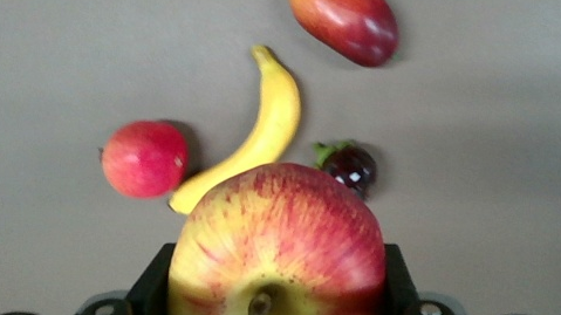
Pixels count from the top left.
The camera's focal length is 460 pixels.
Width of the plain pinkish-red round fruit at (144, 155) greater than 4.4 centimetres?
Yes
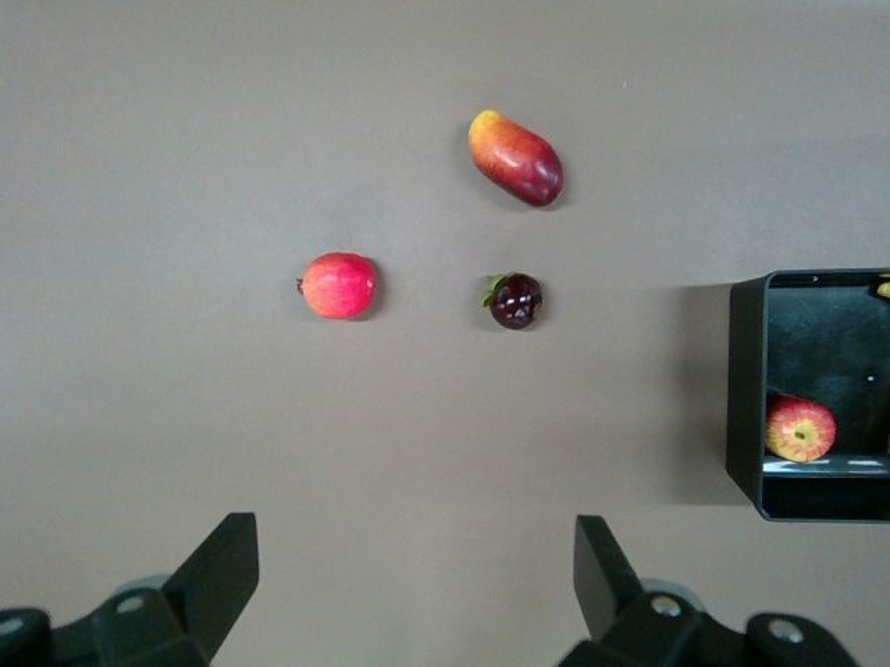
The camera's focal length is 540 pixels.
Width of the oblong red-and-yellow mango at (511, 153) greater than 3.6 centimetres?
Yes
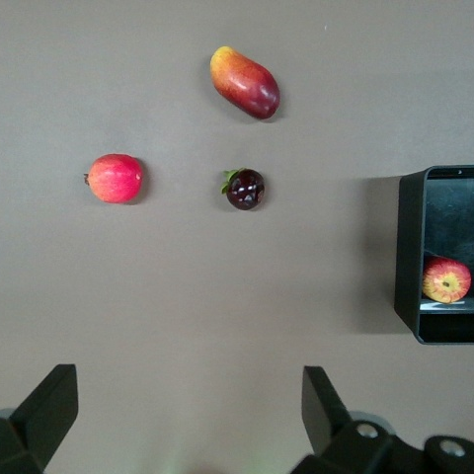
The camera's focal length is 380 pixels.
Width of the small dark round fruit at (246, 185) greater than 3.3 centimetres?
Yes
